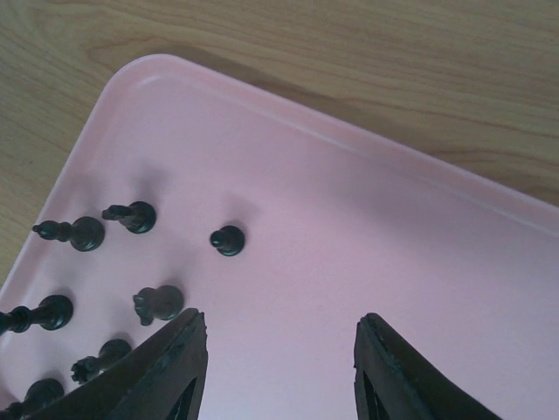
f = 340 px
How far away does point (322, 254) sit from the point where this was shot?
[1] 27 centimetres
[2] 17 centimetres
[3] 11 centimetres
[2] 17 centimetres
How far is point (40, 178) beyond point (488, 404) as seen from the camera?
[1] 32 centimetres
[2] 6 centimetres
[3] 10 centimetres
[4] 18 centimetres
[2] 6 centimetres
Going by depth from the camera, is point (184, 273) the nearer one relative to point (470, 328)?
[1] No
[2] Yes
[1] No
